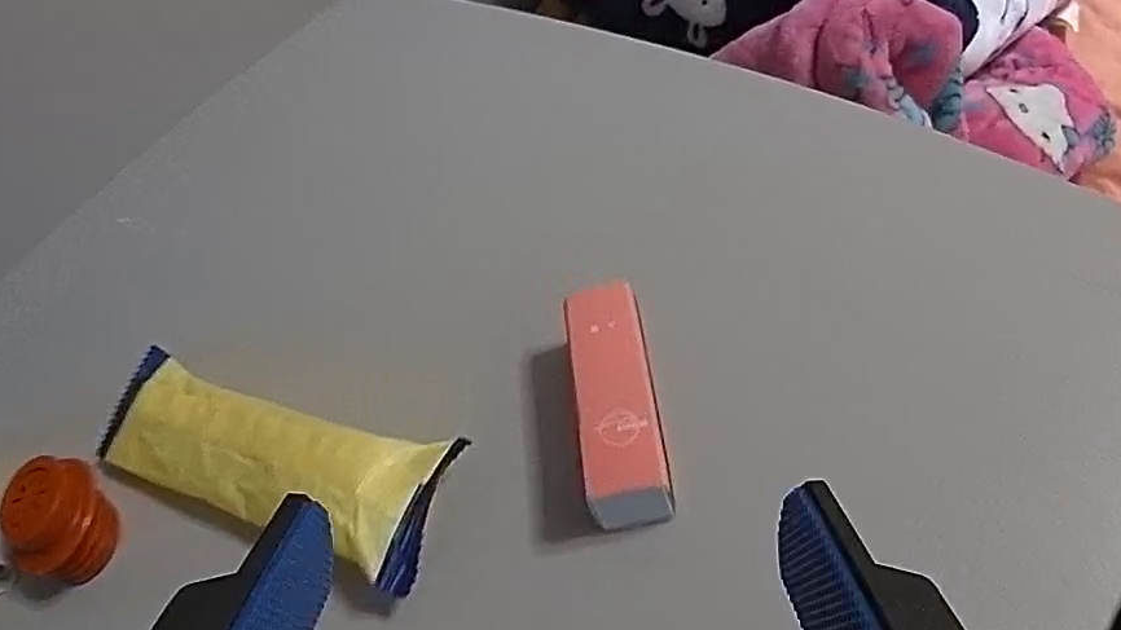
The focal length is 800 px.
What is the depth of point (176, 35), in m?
0.408
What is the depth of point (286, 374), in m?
0.266
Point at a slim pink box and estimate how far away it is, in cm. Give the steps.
Position in the image: (627, 479)
Edges: (576, 412), (655, 398)
Apparent size = sqrt((655 - 576)^2 + (412 - 398)^2) = 80 px
True size: about 2.0 cm
Distance from the camera = focal length * true size / apparent size = 800 * 2.0 / 80 = 20.0 cm
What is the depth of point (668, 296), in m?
0.242
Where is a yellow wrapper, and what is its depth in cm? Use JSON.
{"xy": [231, 449], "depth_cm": 22.4}
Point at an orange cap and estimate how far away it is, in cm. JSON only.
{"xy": [58, 525], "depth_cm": 21.2}
